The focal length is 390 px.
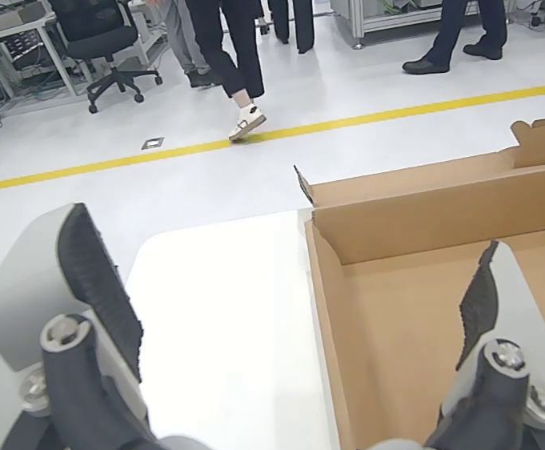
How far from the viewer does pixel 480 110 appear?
1936mm

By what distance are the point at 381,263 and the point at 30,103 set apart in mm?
3905

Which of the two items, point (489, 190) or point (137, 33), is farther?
point (137, 33)

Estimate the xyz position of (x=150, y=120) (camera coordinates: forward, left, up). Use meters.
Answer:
(2.625, 0.836, 0.713)

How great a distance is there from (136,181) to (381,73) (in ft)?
5.552

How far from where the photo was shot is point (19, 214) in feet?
6.652

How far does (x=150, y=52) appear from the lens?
3.689 meters

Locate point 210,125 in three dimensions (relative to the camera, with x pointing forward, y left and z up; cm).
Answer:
(239.5, 38.8, 62.1)

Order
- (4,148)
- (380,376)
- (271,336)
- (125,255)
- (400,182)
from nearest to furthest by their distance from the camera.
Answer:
(380,376)
(271,336)
(400,182)
(125,255)
(4,148)

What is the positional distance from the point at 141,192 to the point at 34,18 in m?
2.160

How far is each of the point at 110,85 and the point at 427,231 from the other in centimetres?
327.1

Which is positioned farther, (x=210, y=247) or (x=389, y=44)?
(x=389, y=44)

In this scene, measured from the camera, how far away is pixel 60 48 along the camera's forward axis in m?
3.235

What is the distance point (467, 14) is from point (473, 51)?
1.964 feet

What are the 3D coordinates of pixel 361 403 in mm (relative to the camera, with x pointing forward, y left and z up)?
(249, -59, -118)

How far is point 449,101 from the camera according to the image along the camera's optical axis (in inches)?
81.02

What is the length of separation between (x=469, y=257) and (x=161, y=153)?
2.102 meters

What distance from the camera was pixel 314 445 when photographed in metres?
0.285

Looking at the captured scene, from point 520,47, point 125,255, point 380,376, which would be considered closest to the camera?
point 380,376

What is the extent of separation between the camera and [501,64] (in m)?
2.267

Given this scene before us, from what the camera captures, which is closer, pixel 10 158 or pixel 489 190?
pixel 489 190

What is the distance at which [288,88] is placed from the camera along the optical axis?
2574mm

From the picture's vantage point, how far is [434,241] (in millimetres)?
387
